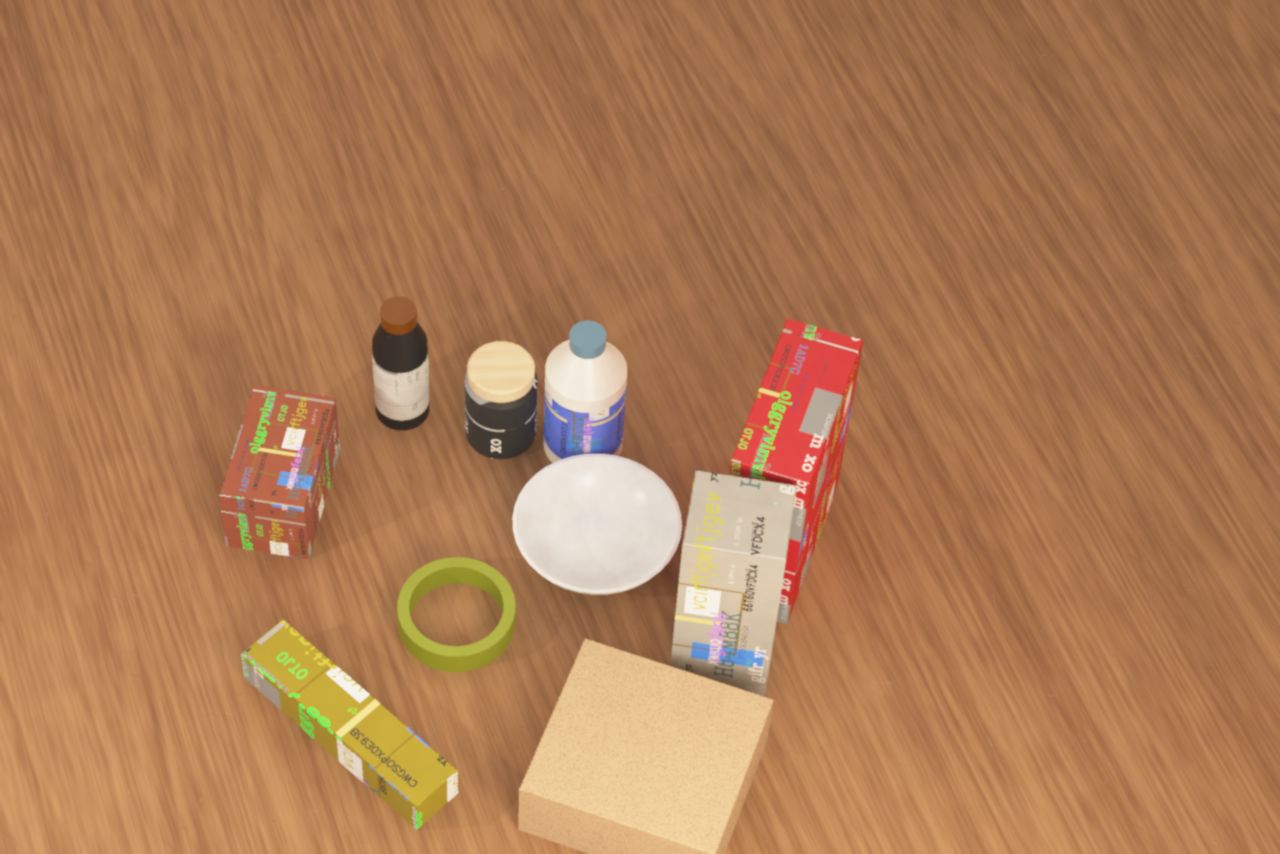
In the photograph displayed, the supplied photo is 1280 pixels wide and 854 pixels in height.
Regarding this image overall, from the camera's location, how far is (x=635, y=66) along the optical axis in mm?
2587

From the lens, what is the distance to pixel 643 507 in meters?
2.266

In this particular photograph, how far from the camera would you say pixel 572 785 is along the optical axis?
2046 millimetres

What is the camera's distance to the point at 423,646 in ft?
7.095

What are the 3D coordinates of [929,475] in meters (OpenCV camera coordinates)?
(0.247, 0.041, 2.315)

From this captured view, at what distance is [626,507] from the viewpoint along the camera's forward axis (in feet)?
7.453

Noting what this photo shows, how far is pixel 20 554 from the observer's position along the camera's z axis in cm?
222.6

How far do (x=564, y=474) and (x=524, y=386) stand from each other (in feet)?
0.283

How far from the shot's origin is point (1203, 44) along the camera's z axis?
2.639 m

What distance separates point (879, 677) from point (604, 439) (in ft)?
0.994

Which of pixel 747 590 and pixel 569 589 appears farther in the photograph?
pixel 569 589

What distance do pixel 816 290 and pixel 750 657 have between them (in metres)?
0.435

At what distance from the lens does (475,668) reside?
217.9 cm

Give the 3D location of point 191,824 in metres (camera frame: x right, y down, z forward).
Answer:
(-0.344, 0.305, 2.086)

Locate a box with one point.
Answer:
(801,435)

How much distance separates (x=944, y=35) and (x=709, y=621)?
79.0cm

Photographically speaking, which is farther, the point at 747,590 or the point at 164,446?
the point at 164,446

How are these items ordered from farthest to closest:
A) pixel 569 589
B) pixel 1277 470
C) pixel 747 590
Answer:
pixel 1277 470 → pixel 569 589 → pixel 747 590
